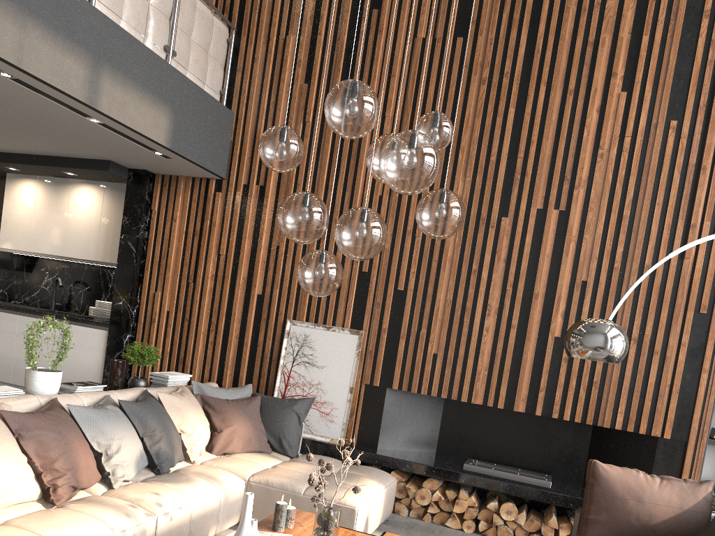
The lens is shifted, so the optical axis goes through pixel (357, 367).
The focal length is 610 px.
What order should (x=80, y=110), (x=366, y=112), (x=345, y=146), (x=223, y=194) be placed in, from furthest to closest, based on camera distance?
(x=223, y=194) > (x=345, y=146) > (x=80, y=110) > (x=366, y=112)

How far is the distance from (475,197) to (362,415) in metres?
2.05

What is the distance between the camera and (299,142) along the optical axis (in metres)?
2.49

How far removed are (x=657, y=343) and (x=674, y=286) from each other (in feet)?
1.45

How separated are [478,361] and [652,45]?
2.68 metres

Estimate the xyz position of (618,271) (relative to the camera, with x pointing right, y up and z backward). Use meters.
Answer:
(1.98, 0.72, -4.63)

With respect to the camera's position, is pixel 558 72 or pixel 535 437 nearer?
pixel 558 72

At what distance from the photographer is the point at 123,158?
17.8 feet

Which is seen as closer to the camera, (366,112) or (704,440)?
(366,112)

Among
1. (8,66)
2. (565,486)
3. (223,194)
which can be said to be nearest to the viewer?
(8,66)

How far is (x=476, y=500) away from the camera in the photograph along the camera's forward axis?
16.2ft

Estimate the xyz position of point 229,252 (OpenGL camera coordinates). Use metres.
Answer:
(-1.18, 1.06, -5.64)

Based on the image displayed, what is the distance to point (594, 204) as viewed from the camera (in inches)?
185

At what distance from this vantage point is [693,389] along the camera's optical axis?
4514 millimetres

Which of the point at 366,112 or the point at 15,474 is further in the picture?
the point at 15,474

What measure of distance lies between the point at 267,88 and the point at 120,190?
6.00 ft

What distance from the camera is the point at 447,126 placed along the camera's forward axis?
8.42 feet

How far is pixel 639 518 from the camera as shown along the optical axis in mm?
3609

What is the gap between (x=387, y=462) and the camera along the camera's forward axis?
16.6ft

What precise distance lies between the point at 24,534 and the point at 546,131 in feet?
14.5

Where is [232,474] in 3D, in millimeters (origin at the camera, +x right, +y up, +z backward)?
(-845, -720, -4119)

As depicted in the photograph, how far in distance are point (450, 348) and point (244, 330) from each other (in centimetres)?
191

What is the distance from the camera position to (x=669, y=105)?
178 inches
